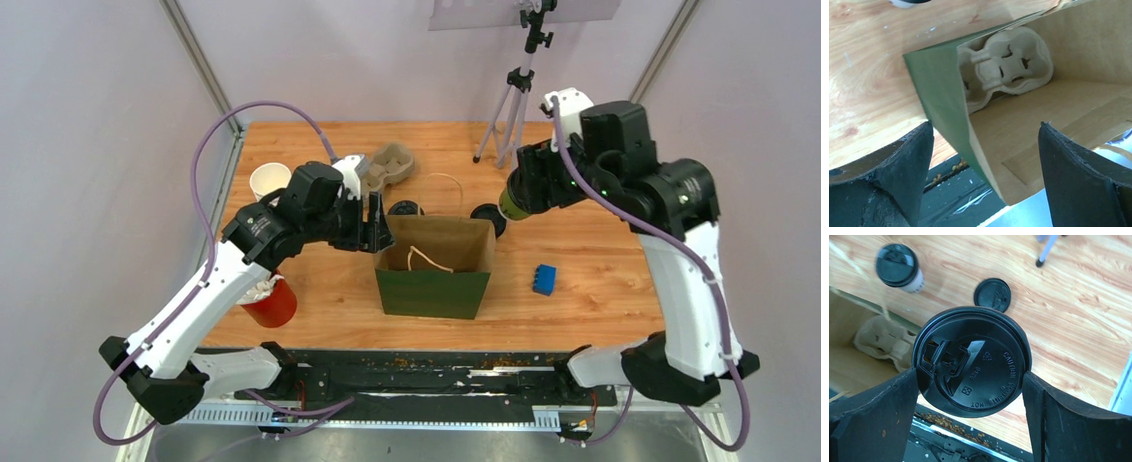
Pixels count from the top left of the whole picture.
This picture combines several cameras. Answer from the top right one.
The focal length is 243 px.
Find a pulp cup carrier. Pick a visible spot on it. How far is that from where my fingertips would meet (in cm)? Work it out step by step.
Where the fingertips would meet: pixel (986, 126), depth ~ 14.9 cm
Pulp cup carrier: pixel (1006, 68), depth ~ 40.5 cm
Ahead = object depth - fingertip depth = 40.5 - 14.9 = 25.6 cm
Right of the fingertips ~ 3.2 cm
Down from the fingertips ~ -6.8 cm
Distance = sqrt(ahead**2 + right**2 + down**2) = sqrt(25.6**2 + 3.2**2 + (-6.8)**2) = 26.7 cm
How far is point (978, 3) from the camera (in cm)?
41.2
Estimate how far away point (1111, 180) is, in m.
0.07
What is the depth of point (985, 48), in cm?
38.2
